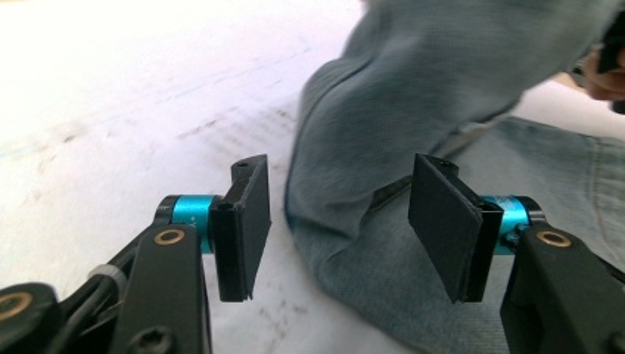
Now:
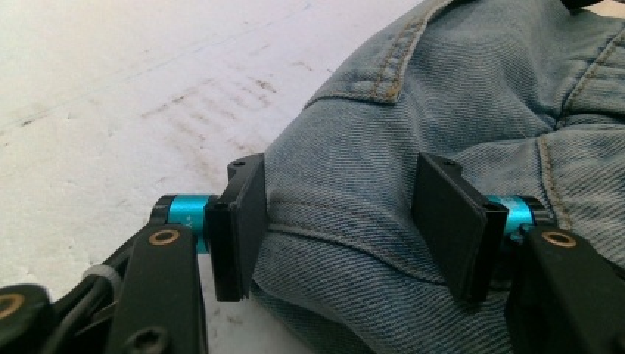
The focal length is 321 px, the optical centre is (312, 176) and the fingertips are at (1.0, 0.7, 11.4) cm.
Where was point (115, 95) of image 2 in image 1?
[149, 117]
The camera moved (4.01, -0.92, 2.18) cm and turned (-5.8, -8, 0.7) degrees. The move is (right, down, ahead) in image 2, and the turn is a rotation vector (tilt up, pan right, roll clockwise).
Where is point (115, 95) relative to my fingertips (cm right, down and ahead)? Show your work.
Match in image 1: (149, 117)
Lens distortion: small
With the camera's turn undone = (149, 117) rotated by (5.8, 8, -0.7) degrees = (198, 89)
Shift in x = 198 − 115 = 83 px
Pixels from centre = 198 − 312 = -114 px
Depth = (focal length × move right − pixels from centre × move ahead) ÷ shift = (321 × 4.01 − (-114) × 2.18) ÷ 83 = (1287.21 − (-248.52)) ÷ 83 = 1535.73 ÷ 83 = 18.5 cm
Right of the camera = (x − centre x) × depth ÷ focal length = (115 − 312) × 18.5 ÷ 321 = -11.4 cm
Down from the camera = (y − centre y) × depth ÷ focal length = (95 − 176) × 18.5 ÷ 321 = -4.7 cm
From the fingertips = (right, down, depth) − fingertips = (-11.4, -4.7, 18.5) − (1.0, 0.7, 11.4) = (-12.4, -5.4, 7.1) cm
Between the fingers? no
